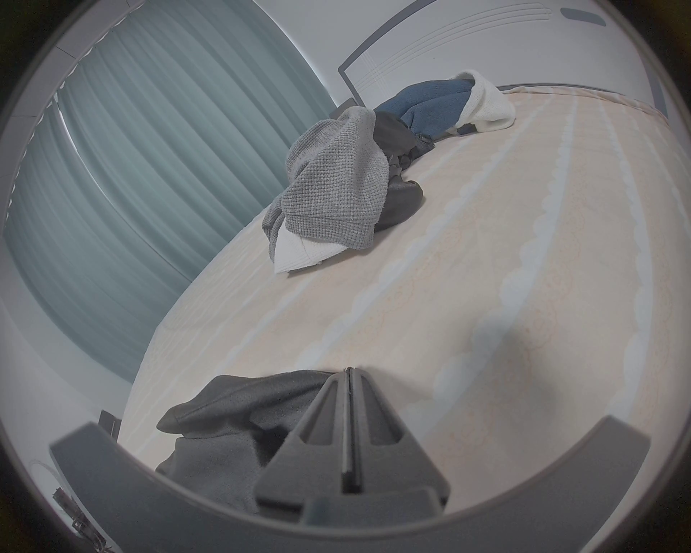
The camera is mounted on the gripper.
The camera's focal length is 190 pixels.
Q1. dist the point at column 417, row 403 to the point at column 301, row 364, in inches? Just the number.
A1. 3.3

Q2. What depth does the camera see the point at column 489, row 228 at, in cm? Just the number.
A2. 11.1

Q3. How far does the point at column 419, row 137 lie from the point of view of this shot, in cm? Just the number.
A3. 26.7

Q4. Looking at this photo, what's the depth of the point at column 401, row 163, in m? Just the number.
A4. 0.257

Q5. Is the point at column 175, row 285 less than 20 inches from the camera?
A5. No.

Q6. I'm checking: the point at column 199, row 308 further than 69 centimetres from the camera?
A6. No.

